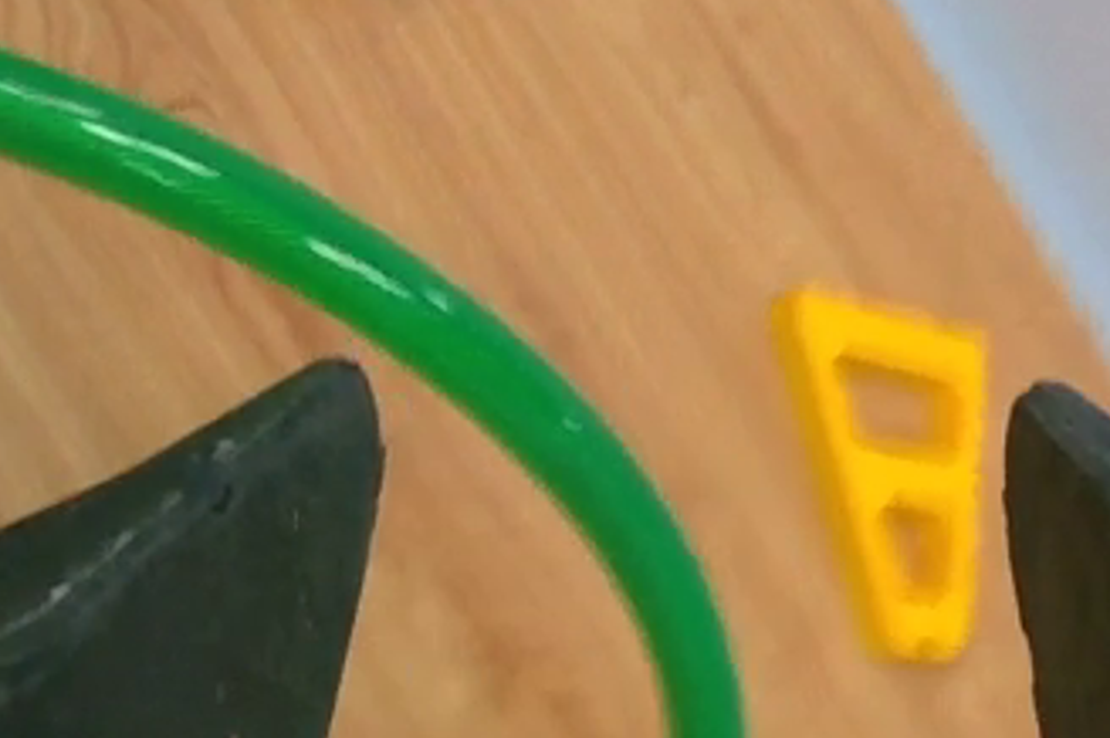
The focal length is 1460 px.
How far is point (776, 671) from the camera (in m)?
0.459
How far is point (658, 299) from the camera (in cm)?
48.9
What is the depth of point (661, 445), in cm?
46.6
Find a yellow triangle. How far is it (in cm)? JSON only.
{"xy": [891, 475], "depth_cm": 50.7}
